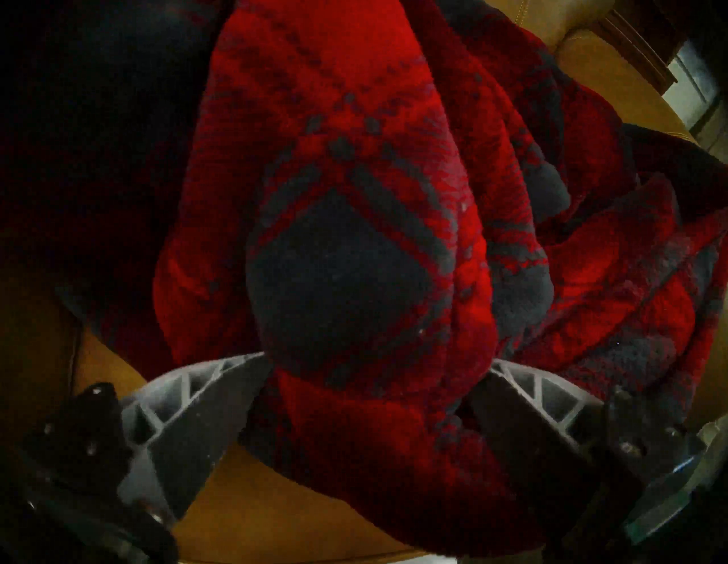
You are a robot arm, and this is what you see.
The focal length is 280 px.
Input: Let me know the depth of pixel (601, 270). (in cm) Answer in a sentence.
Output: Pixel (601, 270) sits about 14.3 cm away.
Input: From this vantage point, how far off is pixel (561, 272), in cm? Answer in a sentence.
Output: It's about 14.2 cm away.
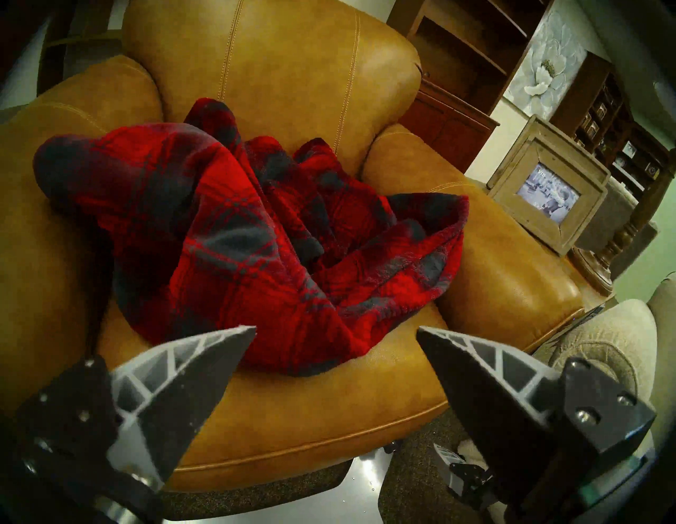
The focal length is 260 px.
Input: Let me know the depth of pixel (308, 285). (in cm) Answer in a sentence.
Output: Pixel (308, 285) sits about 20.0 cm away.
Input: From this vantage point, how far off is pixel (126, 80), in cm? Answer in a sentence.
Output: It's about 37.7 cm away.
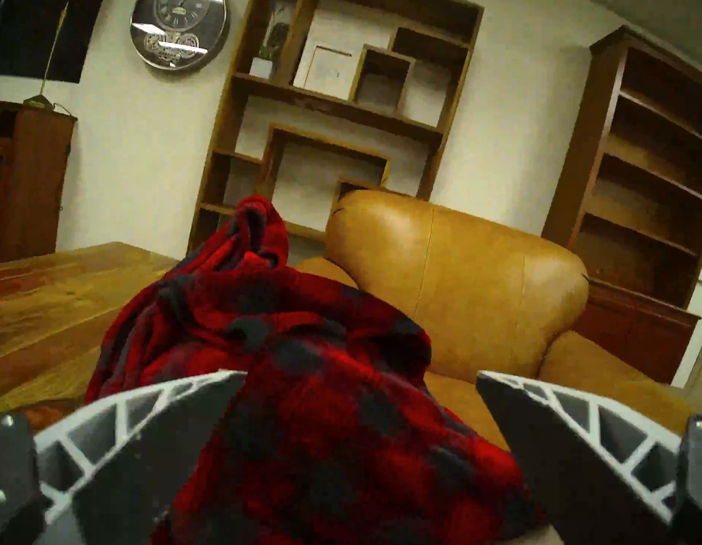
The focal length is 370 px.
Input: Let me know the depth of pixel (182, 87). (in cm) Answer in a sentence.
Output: Pixel (182, 87) sits about 197.5 cm away.
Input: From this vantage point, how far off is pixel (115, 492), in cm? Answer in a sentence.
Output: It's about 6.1 cm away.
